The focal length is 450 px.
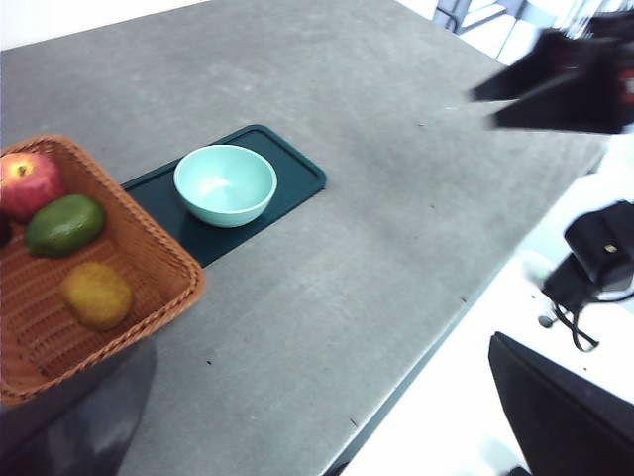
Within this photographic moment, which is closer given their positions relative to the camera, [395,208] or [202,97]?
[395,208]

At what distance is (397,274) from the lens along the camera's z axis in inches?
22.92

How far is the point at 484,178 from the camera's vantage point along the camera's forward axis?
2.440ft

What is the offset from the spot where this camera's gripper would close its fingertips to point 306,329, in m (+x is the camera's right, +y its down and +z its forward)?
(-0.021, 0.073, 0.384)

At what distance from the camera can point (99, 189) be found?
511 mm

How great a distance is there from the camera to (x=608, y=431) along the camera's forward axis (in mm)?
77

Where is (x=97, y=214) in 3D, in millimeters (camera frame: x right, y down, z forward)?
(-247, -26, 493)

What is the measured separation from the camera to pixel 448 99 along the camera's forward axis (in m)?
0.880

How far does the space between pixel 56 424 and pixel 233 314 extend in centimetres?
42.5

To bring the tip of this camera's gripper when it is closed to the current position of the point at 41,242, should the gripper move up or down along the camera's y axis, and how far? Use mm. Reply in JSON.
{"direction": "up", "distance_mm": 26}

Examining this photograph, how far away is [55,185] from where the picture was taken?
1.609 ft

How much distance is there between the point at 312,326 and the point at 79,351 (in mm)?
235

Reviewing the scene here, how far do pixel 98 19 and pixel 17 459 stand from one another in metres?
0.914

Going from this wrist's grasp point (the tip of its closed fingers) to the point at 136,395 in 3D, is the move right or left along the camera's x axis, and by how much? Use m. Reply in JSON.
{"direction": "left", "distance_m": 0.047}

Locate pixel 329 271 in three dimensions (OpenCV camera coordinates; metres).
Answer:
(0.006, 0.041, 0.566)

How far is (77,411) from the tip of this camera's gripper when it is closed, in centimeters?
6.0

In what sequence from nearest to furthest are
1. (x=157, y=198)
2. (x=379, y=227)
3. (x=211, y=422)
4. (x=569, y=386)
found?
(x=569, y=386) < (x=211, y=422) < (x=157, y=198) < (x=379, y=227)

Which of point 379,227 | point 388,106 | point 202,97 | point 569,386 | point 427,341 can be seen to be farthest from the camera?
point 388,106

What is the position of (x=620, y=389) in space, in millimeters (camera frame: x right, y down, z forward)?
(349, 178, 531)

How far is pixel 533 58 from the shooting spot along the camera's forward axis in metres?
0.349

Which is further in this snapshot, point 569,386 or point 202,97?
point 202,97

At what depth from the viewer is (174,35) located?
0.836m

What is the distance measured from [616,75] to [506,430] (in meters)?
0.360

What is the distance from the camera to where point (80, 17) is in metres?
0.778

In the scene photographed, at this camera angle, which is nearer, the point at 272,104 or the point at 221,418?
the point at 221,418

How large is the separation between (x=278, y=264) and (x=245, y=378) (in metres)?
0.150

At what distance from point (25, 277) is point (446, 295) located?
0.481 meters
